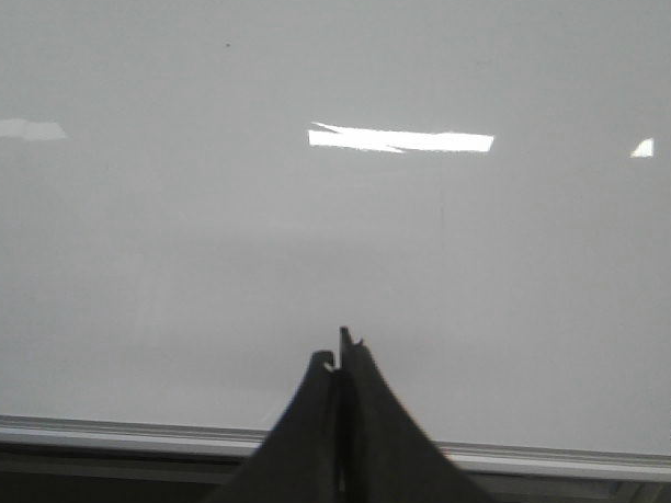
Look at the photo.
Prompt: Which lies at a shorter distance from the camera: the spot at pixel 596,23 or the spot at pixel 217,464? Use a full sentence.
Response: The nearer to the camera, of the spot at pixel 596,23 and the spot at pixel 217,464, is the spot at pixel 596,23.

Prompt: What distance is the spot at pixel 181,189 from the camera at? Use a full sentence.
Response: The camera sees the spot at pixel 181,189 at a depth of 35.0 centimeters.

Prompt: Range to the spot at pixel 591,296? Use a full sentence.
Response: The range from the camera to the spot at pixel 591,296 is 35.3 centimeters.

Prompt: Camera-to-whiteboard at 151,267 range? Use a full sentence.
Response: In this image, the depth of the whiteboard at 151,267 is roughly 35.8 centimeters.

